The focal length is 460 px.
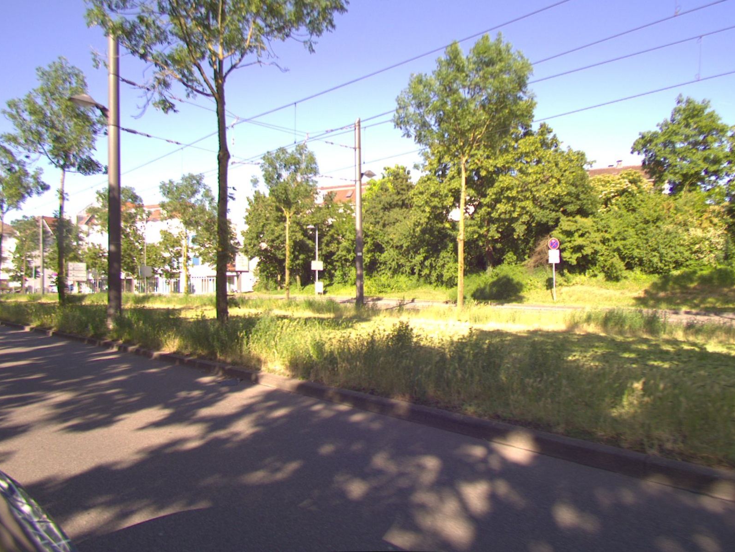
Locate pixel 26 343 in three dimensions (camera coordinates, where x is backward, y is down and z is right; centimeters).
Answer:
(-1217, 169, -872)

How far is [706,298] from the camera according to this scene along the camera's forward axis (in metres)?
19.9

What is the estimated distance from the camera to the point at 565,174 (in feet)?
88.5

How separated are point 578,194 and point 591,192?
79cm

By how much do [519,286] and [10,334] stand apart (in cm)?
2397

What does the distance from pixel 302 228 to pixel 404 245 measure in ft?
35.7

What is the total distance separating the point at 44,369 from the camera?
8.27m

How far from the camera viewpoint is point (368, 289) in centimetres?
3884

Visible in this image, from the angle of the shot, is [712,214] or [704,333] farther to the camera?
[712,214]

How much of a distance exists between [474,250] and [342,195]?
125 feet

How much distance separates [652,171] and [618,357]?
93.7 feet

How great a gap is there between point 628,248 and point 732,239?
4.41 meters

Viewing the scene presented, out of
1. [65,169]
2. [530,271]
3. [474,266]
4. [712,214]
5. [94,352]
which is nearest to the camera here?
[94,352]

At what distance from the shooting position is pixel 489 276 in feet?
99.1

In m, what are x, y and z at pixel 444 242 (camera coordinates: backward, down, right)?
(-36.79, -2.66, 6.28)

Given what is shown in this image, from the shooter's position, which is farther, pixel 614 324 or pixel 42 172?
pixel 42 172

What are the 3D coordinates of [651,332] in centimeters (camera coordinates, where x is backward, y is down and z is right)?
(-1082, 134, 688)

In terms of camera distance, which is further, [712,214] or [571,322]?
[712,214]

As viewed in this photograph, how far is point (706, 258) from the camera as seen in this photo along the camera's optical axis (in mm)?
21657

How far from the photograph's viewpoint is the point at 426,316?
1570 cm

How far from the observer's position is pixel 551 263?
28576mm

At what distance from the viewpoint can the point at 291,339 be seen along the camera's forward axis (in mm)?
8465

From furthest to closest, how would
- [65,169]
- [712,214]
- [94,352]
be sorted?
[712,214] > [65,169] > [94,352]
